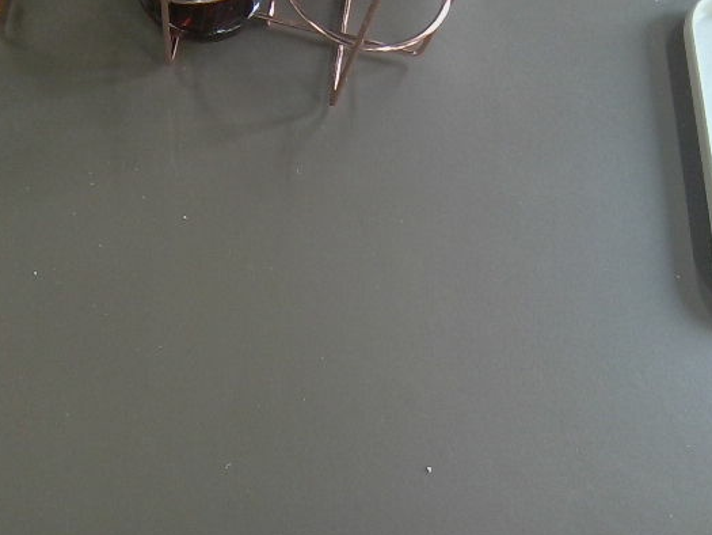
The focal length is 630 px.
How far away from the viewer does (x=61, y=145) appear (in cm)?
31.1

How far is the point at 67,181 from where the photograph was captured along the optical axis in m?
0.307

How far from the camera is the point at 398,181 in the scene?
0.352 meters

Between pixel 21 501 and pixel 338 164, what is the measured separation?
22.3 centimetres

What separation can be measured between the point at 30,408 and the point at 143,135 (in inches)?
5.64

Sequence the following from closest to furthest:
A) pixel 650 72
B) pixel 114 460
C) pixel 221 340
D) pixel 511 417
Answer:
pixel 114 460, pixel 221 340, pixel 511 417, pixel 650 72

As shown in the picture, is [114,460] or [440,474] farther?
[440,474]

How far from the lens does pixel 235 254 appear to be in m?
0.319

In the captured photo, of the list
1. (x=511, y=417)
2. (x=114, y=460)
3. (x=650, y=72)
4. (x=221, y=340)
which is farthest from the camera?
(x=650, y=72)

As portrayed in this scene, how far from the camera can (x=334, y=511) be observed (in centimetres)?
30.1

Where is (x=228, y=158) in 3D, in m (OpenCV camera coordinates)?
(-0.067, -0.057, 0.331)

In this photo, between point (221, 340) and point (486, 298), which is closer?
point (221, 340)

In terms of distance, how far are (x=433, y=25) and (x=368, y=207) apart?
96mm

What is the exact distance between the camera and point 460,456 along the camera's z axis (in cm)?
32.2

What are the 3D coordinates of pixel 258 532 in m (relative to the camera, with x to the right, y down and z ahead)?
(-0.045, 0.124, 0.290)

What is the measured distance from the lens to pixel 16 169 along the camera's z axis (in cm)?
30.3

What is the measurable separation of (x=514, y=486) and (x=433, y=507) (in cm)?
4.6

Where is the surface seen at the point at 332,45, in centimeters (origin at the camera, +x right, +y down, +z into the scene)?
(-1.3, -12.6, 36.3)

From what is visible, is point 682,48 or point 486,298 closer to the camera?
point 486,298

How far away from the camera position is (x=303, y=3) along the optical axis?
1.197 feet

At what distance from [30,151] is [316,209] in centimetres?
14.4

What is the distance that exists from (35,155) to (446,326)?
0.225 m

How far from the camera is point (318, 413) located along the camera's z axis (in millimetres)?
310
